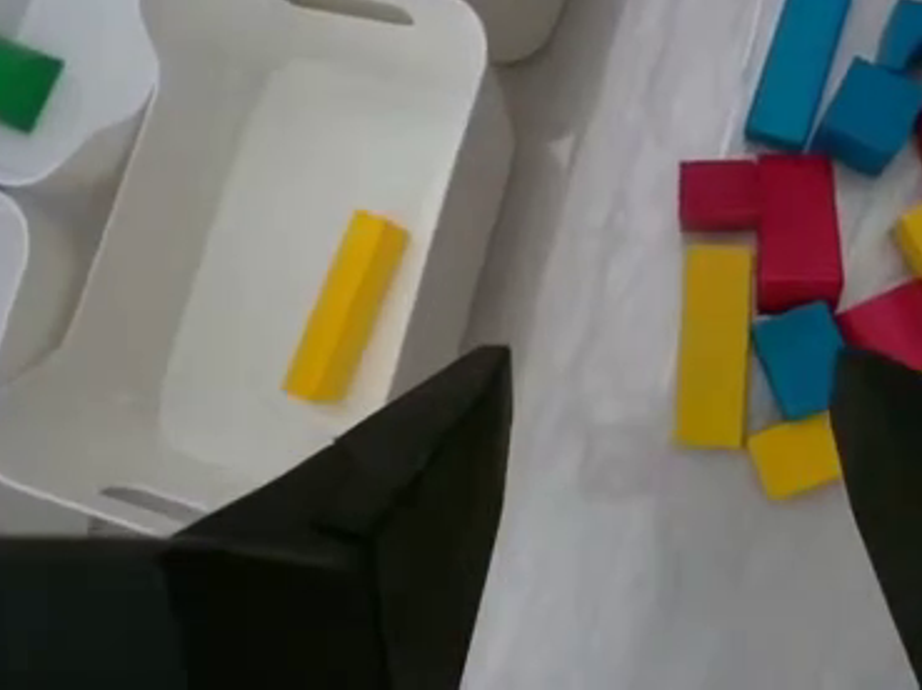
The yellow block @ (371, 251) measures 2.6 cm across.
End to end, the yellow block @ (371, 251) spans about 7.5 cm.
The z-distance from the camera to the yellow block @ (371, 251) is 31.7 cm.
